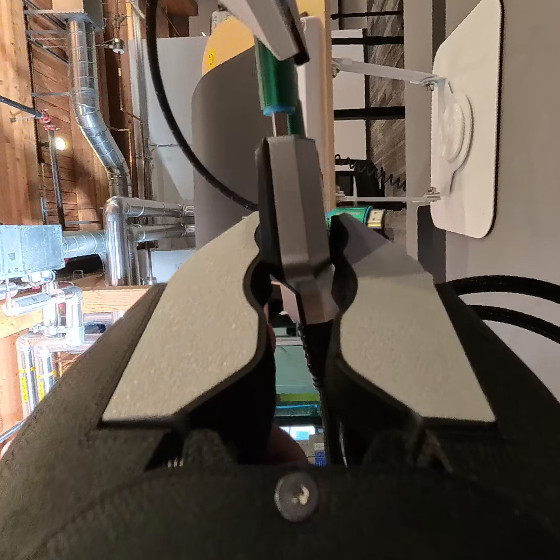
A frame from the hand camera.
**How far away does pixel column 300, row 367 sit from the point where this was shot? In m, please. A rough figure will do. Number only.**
4.9

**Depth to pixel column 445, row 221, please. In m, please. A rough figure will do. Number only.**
0.4

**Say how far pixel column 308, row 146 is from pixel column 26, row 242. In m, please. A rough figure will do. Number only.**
2.7

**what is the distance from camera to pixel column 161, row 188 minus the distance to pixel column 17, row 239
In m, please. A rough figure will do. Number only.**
2.5

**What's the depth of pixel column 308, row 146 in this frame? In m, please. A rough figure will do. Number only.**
0.1

